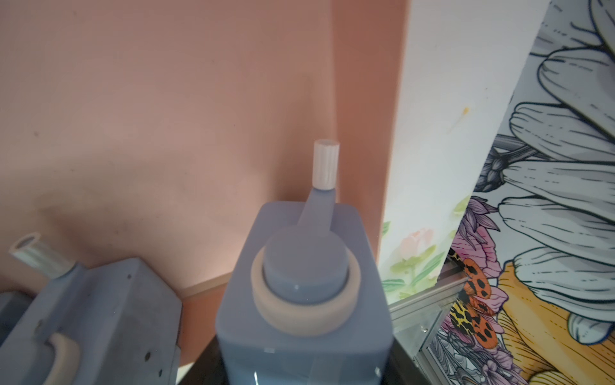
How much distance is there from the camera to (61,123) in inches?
3.42

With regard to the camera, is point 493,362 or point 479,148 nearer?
point 479,148

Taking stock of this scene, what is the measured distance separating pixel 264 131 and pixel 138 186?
6.9 cm

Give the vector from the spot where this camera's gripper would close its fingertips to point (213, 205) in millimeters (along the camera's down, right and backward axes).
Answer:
(-48, -53, -32)

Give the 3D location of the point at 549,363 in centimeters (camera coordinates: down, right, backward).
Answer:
(17.0, 27.8, -24.1)

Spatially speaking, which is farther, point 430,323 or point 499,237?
point 430,323

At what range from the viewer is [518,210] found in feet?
0.738

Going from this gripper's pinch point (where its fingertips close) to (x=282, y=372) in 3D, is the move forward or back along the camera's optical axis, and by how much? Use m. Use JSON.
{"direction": "back", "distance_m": 0.029}

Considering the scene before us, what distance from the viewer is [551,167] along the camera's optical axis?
7.44 inches

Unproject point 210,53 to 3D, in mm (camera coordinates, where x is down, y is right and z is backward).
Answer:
(-56, -37, -87)

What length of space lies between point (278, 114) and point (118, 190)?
0.088 m

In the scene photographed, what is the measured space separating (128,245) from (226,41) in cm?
11.7

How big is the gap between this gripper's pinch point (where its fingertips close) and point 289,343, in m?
0.034

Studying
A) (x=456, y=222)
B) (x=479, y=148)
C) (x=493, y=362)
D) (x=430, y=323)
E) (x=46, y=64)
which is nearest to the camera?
(x=46, y=64)

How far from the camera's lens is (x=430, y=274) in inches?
10.71

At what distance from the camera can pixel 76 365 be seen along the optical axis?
86mm

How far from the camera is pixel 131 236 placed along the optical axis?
0.406 feet

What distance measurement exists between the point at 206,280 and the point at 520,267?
0.326 metres

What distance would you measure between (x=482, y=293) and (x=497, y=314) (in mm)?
26

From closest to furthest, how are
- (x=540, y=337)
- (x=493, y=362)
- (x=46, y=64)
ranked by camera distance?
1. (x=46, y=64)
2. (x=540, y=337)
3. (x=493, y=362)

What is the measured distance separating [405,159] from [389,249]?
3.73 inches

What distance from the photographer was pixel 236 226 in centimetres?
14.1

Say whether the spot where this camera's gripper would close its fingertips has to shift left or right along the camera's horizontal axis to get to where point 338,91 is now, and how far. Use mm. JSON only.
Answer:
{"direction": "right", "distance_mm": 18}

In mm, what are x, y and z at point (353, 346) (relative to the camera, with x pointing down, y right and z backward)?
(38, 14, -60)

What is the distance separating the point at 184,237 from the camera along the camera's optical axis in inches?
5.30

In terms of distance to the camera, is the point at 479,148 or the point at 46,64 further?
the point at 479,148

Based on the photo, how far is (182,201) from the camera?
120 mm
